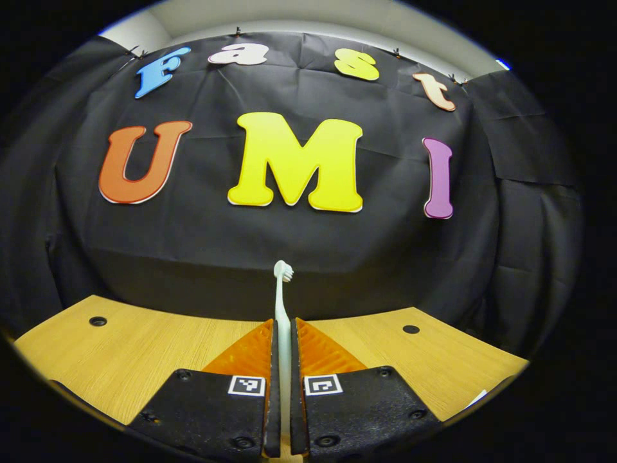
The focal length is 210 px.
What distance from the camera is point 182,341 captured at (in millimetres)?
287

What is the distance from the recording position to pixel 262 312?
17.08 inches

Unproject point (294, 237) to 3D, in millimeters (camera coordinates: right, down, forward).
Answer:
(-29, 15, 438)

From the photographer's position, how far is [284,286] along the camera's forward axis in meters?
0.433

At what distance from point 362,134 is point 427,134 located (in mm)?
264

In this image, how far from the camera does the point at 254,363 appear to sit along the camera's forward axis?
0.079 metres

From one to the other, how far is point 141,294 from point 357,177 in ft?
2.043

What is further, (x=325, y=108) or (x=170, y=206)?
(x=325, y=108)

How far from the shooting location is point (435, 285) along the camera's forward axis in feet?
1.773

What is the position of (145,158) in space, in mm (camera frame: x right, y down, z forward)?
(-394, -212, 358)

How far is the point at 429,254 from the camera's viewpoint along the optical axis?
21.04 inches

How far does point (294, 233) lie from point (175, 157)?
0.352 m

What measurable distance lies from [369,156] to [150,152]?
1.845 feet

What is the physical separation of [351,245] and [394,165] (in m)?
0.280

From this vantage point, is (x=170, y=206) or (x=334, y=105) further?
(x=334, y=105)

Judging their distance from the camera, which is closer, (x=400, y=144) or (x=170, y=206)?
(x=170, y=206)

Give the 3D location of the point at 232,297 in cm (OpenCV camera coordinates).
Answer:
(-16.6, 16.6, 41.1)

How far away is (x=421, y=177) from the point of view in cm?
51.0

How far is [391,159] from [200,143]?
0.495 m

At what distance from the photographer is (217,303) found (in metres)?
0.404

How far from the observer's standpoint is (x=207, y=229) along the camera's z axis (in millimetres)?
396
